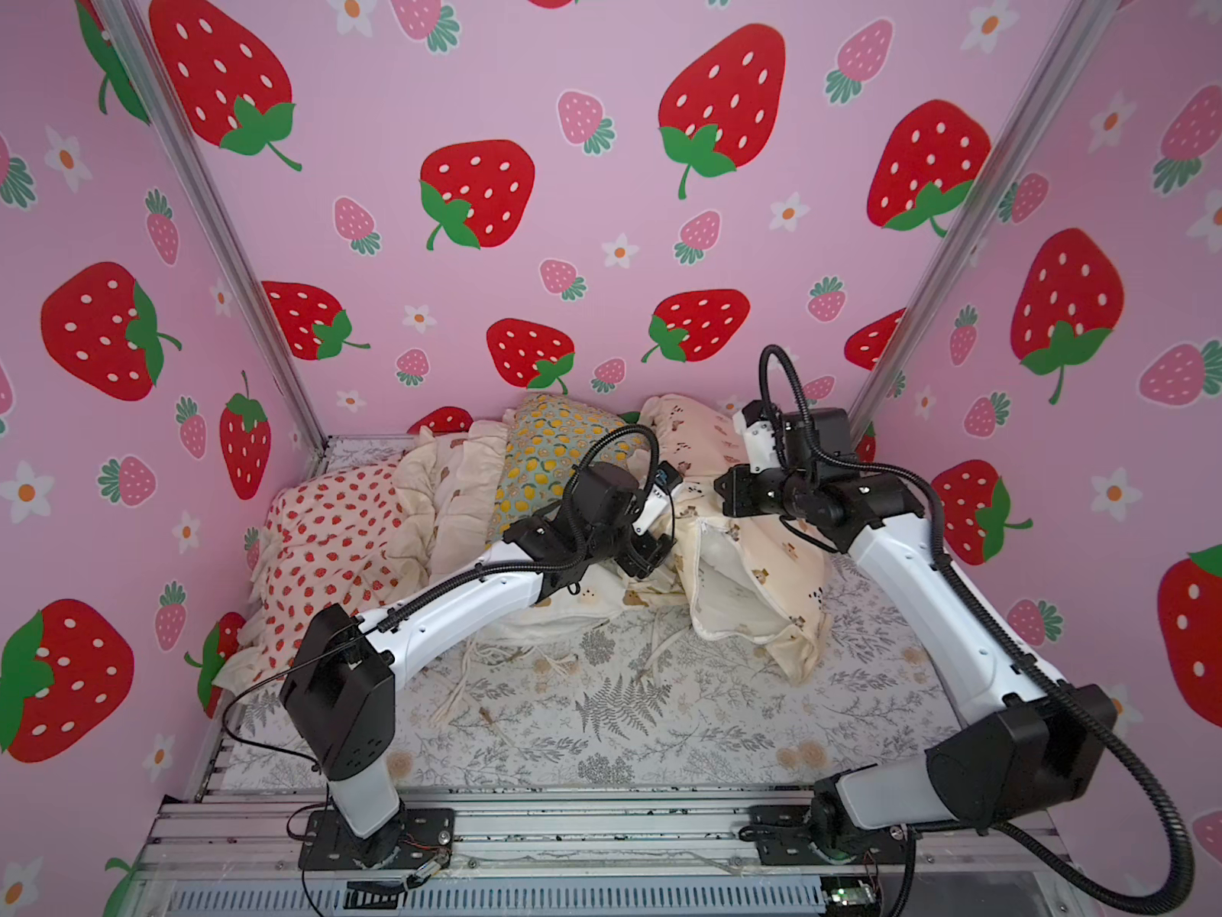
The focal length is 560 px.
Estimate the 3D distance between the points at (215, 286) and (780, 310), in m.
0.990
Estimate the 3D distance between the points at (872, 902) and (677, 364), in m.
0.916
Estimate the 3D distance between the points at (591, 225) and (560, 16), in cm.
27.4
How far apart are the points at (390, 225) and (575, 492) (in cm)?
61.3
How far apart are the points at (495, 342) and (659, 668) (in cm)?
68.4
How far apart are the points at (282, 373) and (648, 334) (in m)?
0.723
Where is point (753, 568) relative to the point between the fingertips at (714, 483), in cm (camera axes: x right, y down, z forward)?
5.1, 12.1, -1.5
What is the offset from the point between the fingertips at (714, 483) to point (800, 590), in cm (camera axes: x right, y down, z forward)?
12.8, 15.7, 0.6
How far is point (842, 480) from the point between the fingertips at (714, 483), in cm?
22.4
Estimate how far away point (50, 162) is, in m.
0.612
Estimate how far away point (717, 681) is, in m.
0.901
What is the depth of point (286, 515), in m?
1.011
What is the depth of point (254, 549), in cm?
102.5
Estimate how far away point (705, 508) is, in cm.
78.2
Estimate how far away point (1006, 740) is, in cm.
40.1
